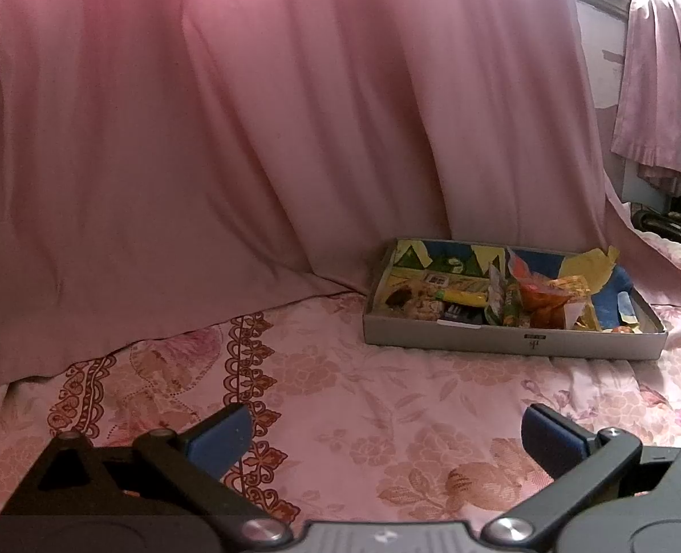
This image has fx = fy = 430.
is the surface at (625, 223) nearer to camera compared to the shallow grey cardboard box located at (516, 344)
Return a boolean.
False
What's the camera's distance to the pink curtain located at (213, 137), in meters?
0.529 meters.
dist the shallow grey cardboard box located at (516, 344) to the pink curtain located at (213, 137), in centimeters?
45.6 centimeters.
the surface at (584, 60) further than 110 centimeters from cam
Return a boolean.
False
